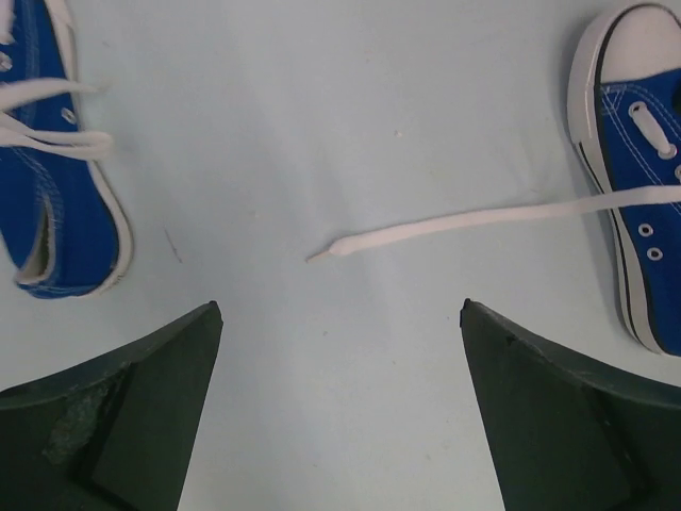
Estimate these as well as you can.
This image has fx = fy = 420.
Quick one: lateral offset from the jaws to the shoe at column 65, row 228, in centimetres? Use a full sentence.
The arm's lateral step to align the jaws with the shoe at column 65, row 228 is 17.6 cm left.
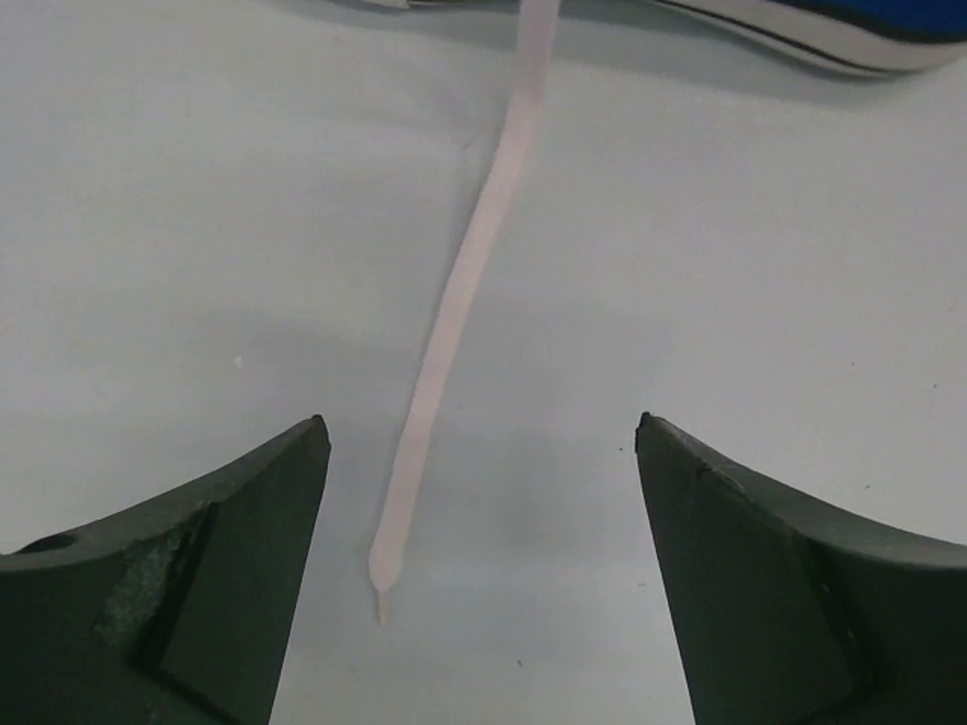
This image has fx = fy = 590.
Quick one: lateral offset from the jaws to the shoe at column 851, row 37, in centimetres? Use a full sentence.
The arm's lateral step to align the jaws with the shoe at column 851, row 37 is 10.0 cm right.
